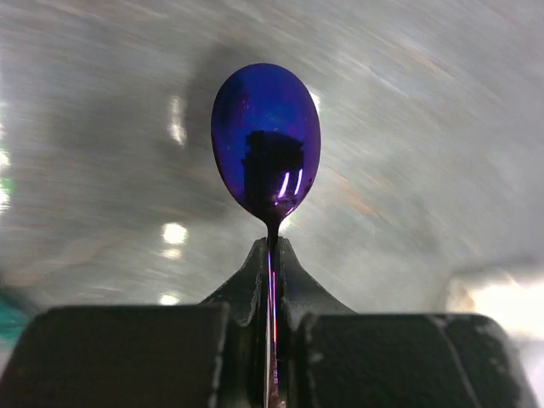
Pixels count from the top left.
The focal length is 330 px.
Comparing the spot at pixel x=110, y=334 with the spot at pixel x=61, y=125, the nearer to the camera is the spot at pixel x=110, y=334.
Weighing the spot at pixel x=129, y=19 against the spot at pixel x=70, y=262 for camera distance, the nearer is the spot at pixel x=129, y=19.
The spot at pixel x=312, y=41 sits 15 centimetres from the camera.
